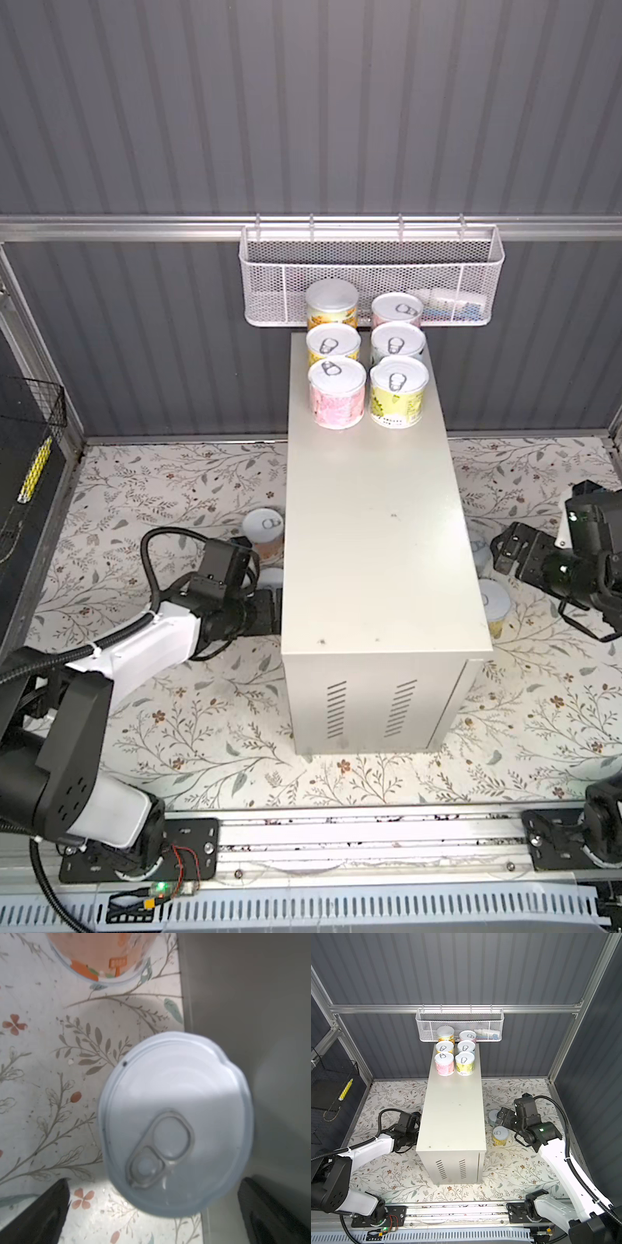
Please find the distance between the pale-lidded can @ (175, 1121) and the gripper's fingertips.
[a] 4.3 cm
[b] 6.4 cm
a
